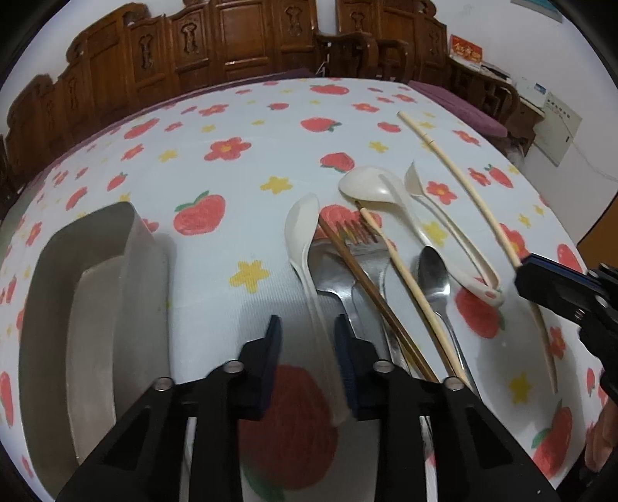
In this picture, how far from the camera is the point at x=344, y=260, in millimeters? 145
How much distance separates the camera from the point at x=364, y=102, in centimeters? 34
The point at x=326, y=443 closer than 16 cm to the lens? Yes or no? Yes.
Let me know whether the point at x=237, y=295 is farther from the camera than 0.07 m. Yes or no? Yes.
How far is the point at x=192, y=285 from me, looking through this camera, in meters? 0.15
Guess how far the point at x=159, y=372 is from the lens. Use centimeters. 10
